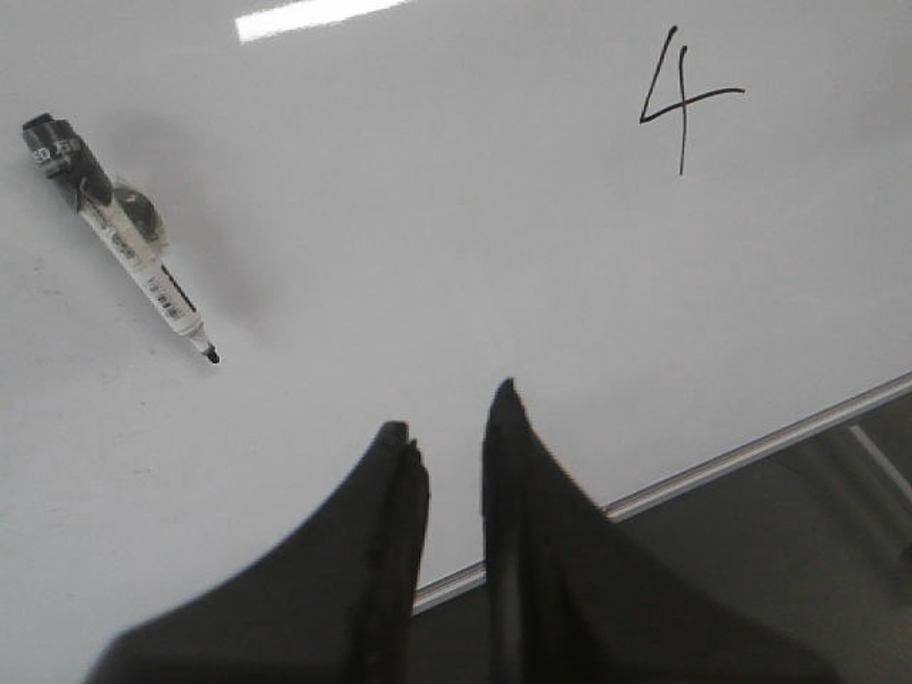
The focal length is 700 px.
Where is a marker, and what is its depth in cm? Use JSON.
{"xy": [118, 213], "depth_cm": 31.9}
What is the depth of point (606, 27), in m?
0.390
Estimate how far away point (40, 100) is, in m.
0.314
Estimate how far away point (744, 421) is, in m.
0.516
